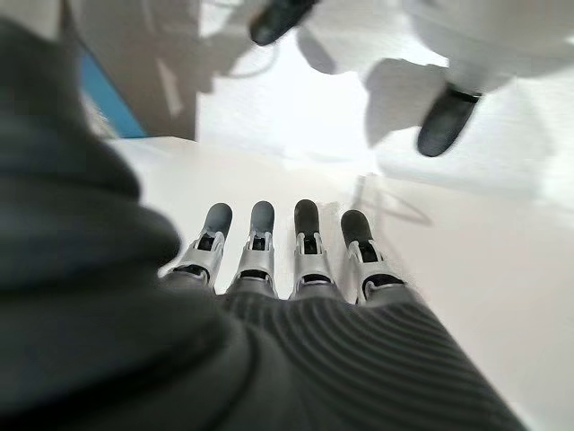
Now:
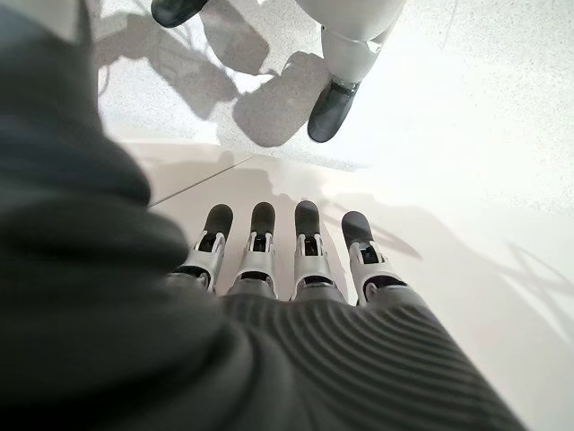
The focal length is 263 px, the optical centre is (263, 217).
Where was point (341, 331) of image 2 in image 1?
on the gripper
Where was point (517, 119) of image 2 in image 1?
out of view
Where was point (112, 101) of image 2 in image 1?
[211, 123]
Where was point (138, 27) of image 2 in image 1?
[237, 50]
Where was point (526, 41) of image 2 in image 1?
out of view
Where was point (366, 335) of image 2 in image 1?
on the gripper
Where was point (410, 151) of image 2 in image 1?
[553, 165]
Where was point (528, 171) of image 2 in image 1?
out of view
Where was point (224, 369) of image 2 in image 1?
on the gripper
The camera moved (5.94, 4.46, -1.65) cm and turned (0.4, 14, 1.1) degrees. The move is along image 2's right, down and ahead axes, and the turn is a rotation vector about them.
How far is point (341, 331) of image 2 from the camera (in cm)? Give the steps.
In image 1: it moves with the camera, so can't triangulate
Estimated depth ≈ 6.1 cm
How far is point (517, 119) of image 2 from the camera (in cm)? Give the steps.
In image 1: out of view, so can't triangulate
Estimated depth ≈ 48.9 cm
